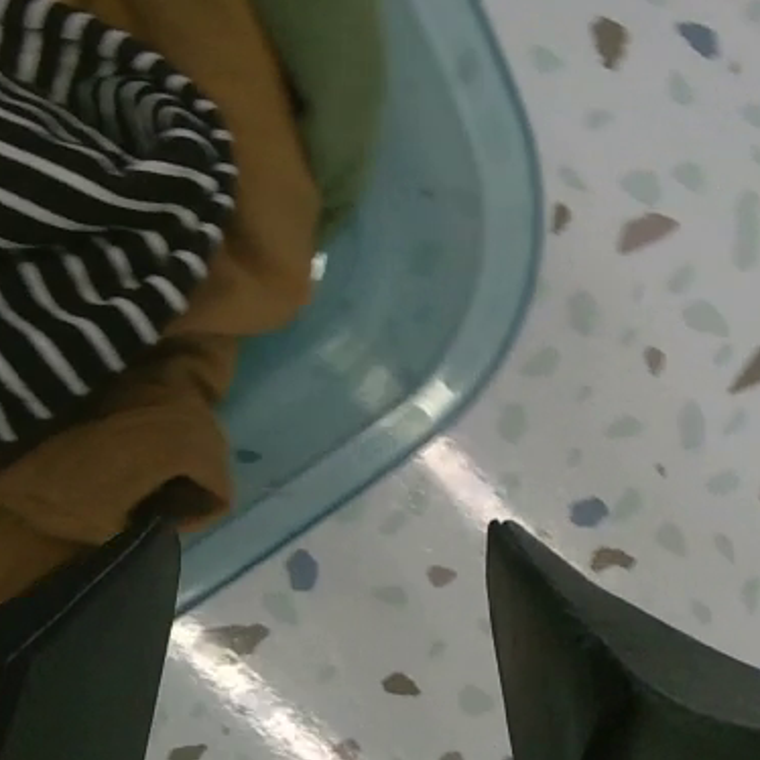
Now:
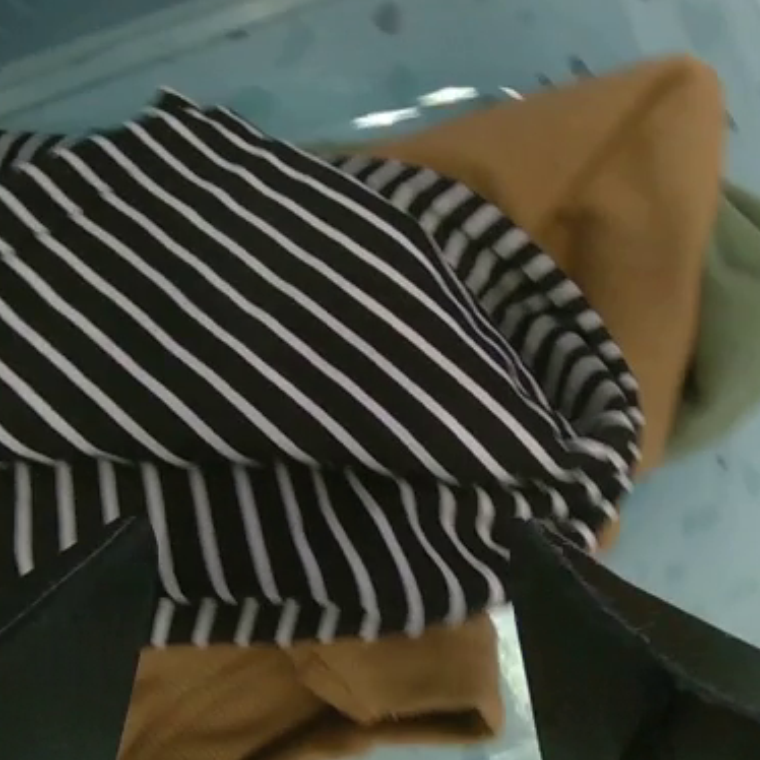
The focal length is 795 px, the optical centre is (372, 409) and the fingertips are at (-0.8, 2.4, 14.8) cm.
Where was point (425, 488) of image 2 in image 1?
[2, 265]
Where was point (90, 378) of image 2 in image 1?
out of view
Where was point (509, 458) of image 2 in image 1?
[68, 206]
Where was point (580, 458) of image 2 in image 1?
[149, 184]
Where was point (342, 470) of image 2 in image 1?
out of view
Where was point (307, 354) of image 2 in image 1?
out of view
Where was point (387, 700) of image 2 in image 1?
[109, 507]
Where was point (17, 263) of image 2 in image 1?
out of view
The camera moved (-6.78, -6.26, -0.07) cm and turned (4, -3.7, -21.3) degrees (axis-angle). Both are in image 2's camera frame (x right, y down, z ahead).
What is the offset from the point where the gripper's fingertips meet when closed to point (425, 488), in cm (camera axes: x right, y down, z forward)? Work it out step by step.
Same point in image 1: (2, 265)
Lens distortion: small
Without the rotation = (2, 265) rotated by (-4, 3.7, 21.3) degrees = (130, 213)
Parallax in x = 130 − 425 = -295 px
Pixels from centre = 130 − 372 = -242 px
Depth = (focal length × move right − pixels from centre × move ahead) / parallax = (795 × (-6.78) − (-242) × (-0.07)) / (-295) = (-5390.1 − 16.94) / (-295) = -5407.04 / (-295) = 18.3 cm
Right of the camera = (x − centre x) × depth / focal length = (425 − 372) × 18.3 / 795 = 1.2 cm
Down from the camera = (y − centre y) × depth / focal length = (488 − 409) × 18.3 / 795 = 1.8 cm
Offset = (right, down, depth) − fingertips = (1.2, 1.8, 18.3) − (-0.8, 2.4, 14.8) = (2.0, -0.6, 3.5) cm
Between the fingers? no
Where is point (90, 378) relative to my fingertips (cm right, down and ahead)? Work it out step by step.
Same point in image 1: out of view, so can't triangulate
Estimated depth ≈ 17.1 cm
Right of the camera = (x − centre x) × depth / focal length = (90 − 372) × 17.1 / 795 = -6.1 cm
Down from the camera = (y − centre y) × depth / focal length = (378 − 409) × 17.1 / 795 = -0.7 cm
Offset = (right, down, depth) − fingertips = (-6.1, -0.7, 17.1) − (-0.8, 2.4, 14.8) = (-5.3, -3.1, 2.3) cm
Between the fingers? no
